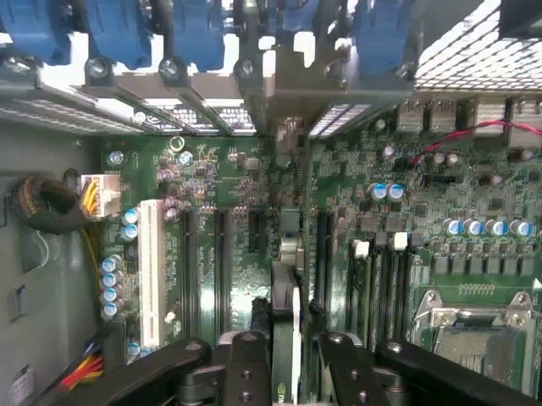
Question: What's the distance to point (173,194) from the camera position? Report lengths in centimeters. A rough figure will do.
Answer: 20

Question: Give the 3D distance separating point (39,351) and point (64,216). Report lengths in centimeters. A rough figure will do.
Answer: 7

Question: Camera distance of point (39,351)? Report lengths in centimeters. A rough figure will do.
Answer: 16

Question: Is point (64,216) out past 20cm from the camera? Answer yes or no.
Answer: no

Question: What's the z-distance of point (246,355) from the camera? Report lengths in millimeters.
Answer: 94

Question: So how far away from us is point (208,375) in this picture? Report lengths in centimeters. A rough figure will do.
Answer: 9

